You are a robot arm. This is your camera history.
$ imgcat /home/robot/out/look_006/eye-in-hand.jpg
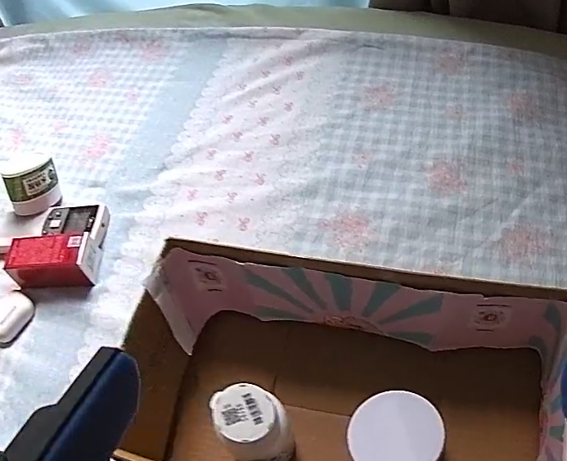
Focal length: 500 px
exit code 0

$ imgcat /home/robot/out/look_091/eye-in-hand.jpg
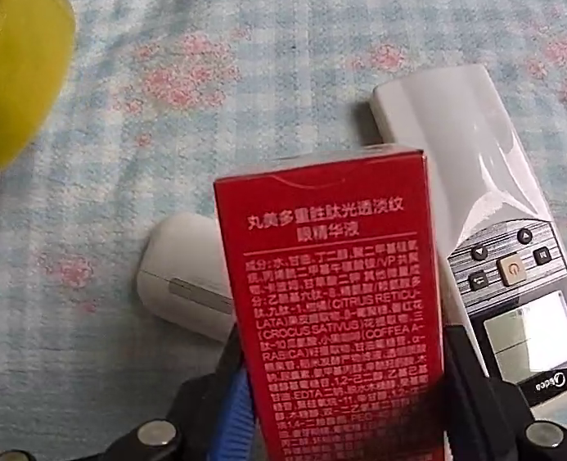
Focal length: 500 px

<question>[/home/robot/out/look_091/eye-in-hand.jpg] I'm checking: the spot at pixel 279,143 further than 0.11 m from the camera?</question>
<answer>Yes.</answer>
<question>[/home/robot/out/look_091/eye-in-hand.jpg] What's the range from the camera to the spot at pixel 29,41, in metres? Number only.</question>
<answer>0.125</answer>
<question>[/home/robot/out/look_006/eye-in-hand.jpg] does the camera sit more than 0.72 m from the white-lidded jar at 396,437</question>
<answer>No.</answer>
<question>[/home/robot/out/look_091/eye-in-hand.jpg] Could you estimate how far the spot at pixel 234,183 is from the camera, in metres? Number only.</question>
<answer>0.091</answer>
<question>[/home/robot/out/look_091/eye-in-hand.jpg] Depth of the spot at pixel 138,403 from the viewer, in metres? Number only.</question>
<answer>0.191</answer>
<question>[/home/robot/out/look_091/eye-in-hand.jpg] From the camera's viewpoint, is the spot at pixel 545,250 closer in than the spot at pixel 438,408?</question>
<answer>No.</answer>
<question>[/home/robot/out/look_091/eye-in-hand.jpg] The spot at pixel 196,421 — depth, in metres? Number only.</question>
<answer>0.082</answer>
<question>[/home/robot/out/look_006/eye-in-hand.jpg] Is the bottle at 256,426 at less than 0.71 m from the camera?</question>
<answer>Yes.</answer>
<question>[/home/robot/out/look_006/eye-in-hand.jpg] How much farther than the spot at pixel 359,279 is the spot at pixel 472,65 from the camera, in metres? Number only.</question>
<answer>0.256</answer>
